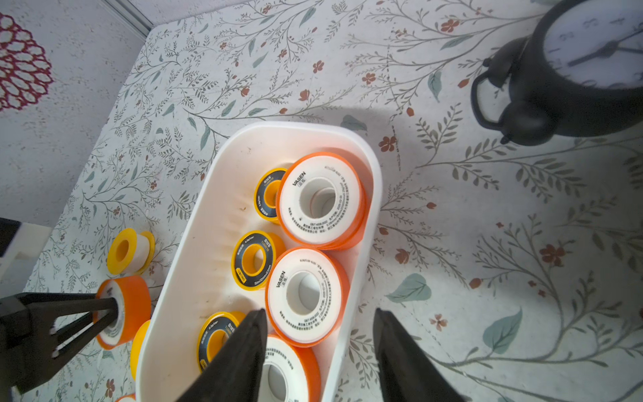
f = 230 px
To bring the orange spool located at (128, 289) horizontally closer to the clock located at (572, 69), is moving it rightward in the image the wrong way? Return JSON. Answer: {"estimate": "no"}
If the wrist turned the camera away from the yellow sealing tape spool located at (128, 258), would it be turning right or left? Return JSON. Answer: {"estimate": "right"}
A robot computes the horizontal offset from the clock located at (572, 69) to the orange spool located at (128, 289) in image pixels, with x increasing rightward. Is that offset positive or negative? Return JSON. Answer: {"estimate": "negative"}
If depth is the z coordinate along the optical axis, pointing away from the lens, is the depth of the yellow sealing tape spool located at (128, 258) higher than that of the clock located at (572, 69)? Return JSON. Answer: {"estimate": "yes"}
